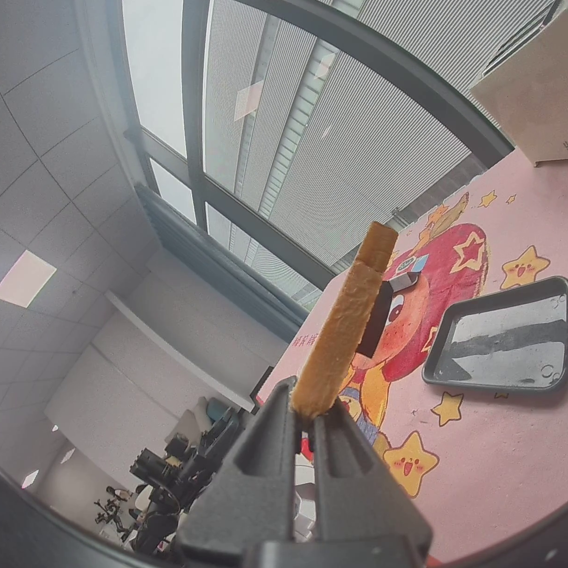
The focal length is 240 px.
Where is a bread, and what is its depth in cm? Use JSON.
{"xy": [343, 326], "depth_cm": 7.2}
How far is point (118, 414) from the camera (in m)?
2.752
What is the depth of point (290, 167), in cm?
125.0
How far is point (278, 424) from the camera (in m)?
0.061
